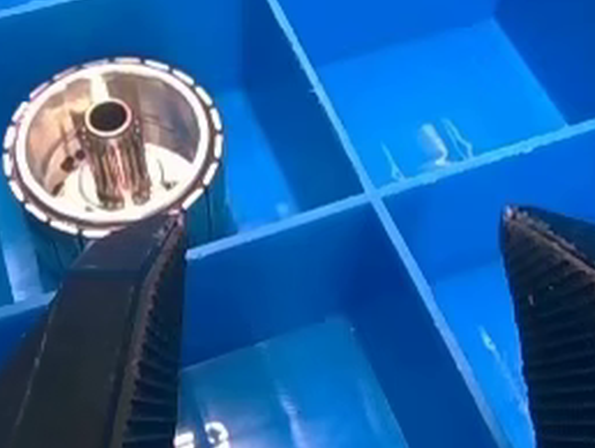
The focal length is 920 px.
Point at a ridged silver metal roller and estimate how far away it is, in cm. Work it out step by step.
Pixel: (116, 144)
Endpoints: (7, 184), (223, 135)
Size in the image = √((223 − 7)² + (184 − 135)²) = 221 px
Real size ≈ 3.4 cm
Depth = focal length × real size ÷ size in the image = 920 × 3.4 ÷ 221 = 14.2 cm
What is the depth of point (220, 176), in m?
0.145
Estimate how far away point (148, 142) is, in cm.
15.2
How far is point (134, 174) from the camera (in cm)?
14.4
